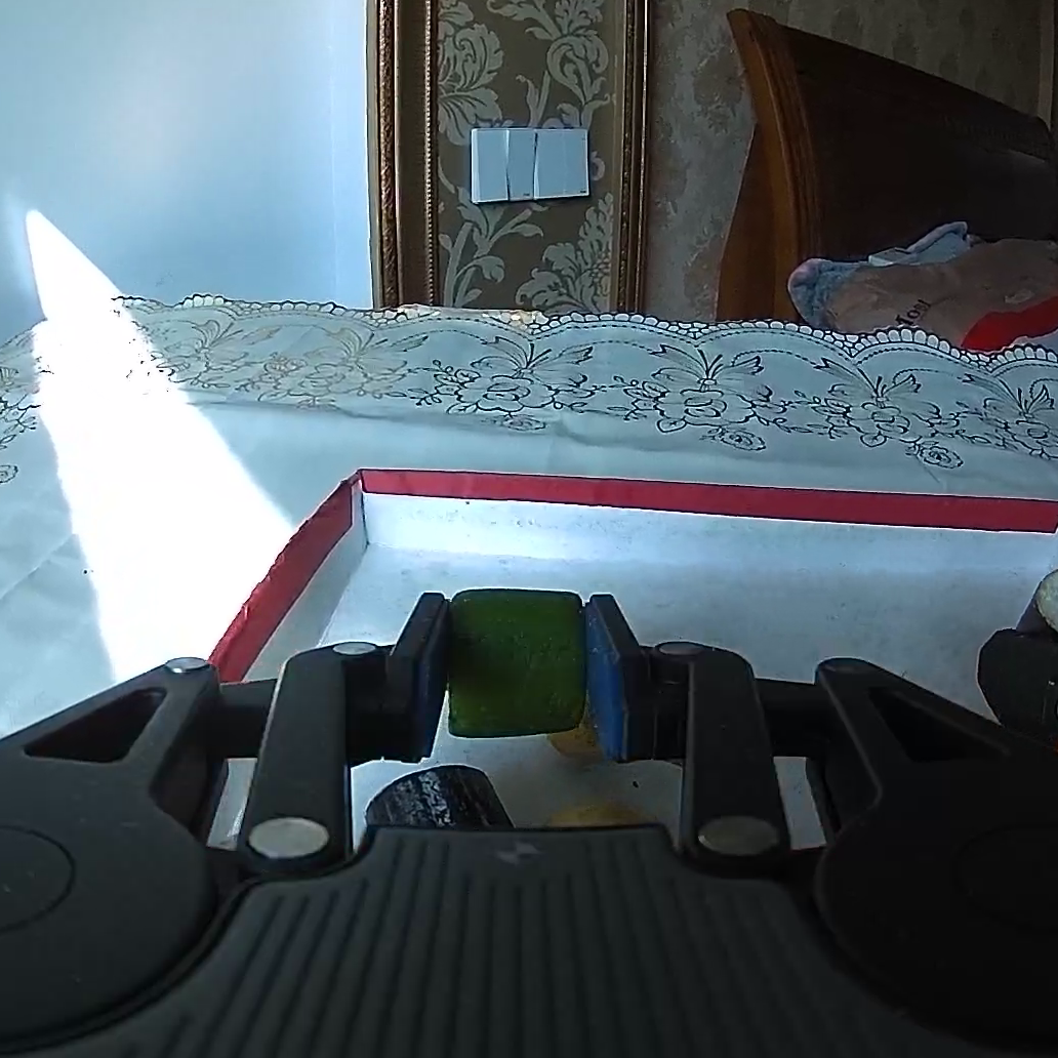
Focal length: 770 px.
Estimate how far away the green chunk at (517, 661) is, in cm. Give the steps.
True size ≈ 2.9 cm
Edges: (517, 589), (517, 735)
Size in the image = 735 - 589 = 146 px
Depth = focal length * true size / size in the image = 770 * 2.9 / 146 = 15.3 cm
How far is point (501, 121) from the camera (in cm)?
85.6
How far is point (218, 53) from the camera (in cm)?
69.4
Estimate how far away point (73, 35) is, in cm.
60.9
